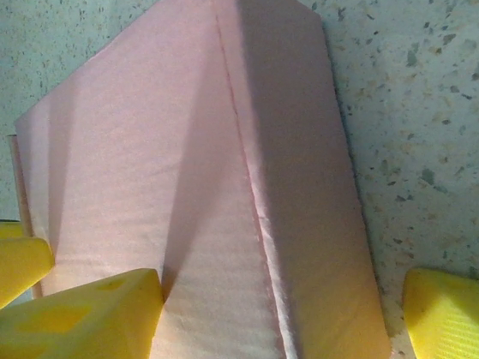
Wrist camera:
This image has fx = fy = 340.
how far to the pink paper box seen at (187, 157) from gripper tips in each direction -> Head 23 mm to the left, 37 mm up and 5 mm forward.
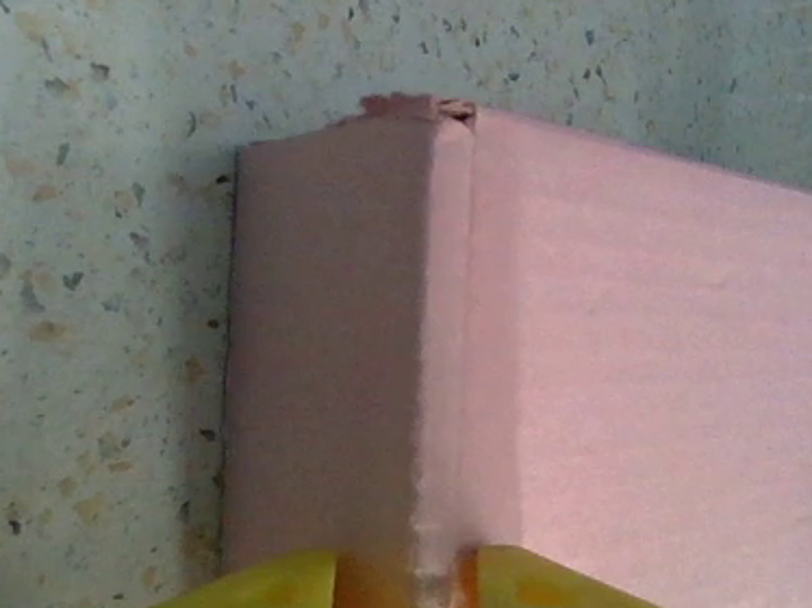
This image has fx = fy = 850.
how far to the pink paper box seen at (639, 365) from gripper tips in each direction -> Head 30 mm to the right, 14 mm up and 26 mm forward.
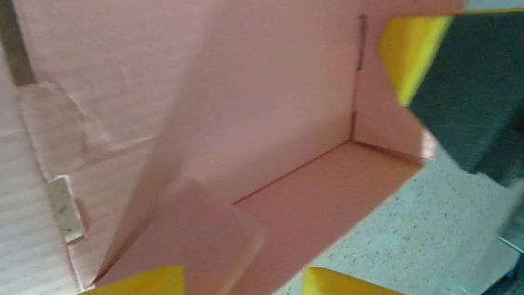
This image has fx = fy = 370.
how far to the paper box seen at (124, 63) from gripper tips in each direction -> Head 37 mm to the left, 47 mm up and 43 mm forward.
